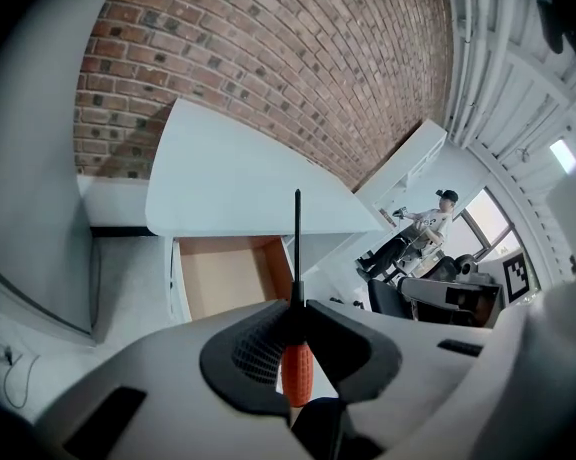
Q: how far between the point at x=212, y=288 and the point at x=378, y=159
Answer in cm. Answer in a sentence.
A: The Euclidean distance from the point at x=212, y=288 to the point at x=378, y=159 measures 180.8 cm.
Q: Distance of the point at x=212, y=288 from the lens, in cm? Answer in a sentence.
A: The image puts the point at x=212, y=288 at a depth of 35.2 cm.
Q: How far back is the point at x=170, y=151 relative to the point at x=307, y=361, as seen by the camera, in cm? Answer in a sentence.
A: The camera's distance to the point at x=170, y=151 is greater than its distance to the point at x=307, y=361 by 9.5 cm.
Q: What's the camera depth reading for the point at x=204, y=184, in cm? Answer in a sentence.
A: As far as I can tell, the point at x=204, y=184 is 19.6 cm from the camera.
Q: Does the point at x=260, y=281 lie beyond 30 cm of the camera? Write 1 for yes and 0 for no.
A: 1
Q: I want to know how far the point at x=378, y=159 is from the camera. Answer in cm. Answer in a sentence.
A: The image puts the point at x=378, y=159 at a depth of 139.0 cm.
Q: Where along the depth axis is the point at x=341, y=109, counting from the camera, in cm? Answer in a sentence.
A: The point at x=341, y=109 has a depth from the camera of 73.0 cm.
